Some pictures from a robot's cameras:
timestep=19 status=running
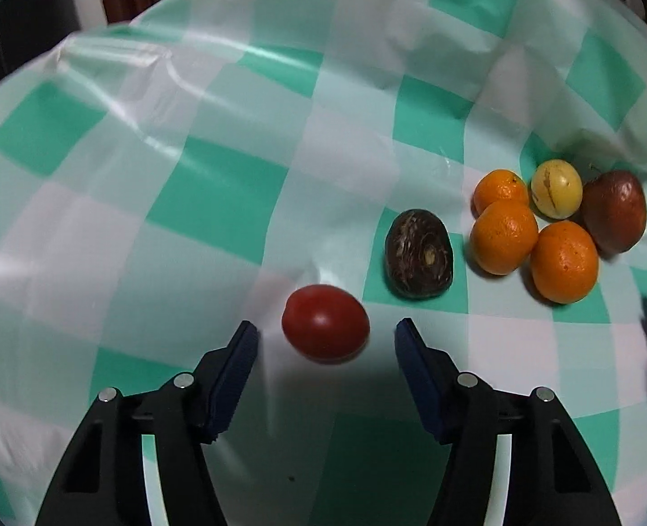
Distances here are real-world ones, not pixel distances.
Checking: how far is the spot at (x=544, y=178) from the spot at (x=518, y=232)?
about 7.8 cm

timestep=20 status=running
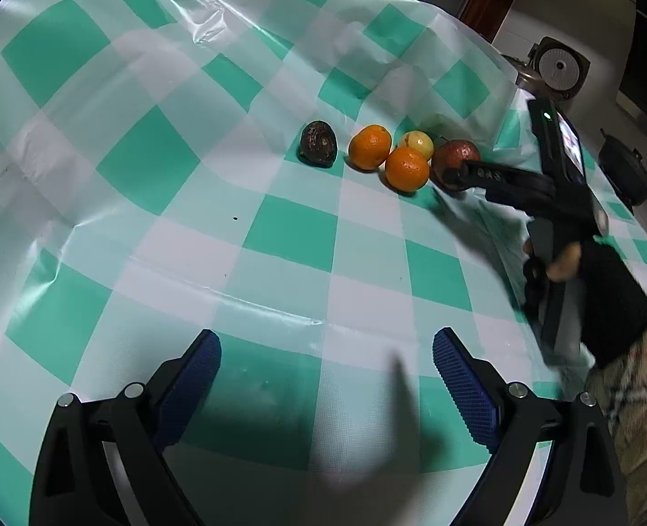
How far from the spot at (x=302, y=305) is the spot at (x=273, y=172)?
about 12.1 cm

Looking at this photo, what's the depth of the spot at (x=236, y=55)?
about 19.3 cm

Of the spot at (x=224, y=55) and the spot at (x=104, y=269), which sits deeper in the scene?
the spot at (x=224, y=55)

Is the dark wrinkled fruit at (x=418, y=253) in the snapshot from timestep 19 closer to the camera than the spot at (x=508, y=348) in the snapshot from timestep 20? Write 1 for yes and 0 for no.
1

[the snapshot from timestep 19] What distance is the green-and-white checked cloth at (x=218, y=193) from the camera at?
about 11.2 cm

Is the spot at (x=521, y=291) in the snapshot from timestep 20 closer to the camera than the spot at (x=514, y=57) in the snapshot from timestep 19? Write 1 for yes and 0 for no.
0

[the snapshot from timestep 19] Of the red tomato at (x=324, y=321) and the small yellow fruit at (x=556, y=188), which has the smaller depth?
the red tomato

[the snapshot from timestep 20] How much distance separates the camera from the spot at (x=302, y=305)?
about 14.7 cm

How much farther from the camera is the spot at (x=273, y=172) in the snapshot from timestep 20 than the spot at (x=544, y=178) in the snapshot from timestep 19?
7.3 cm

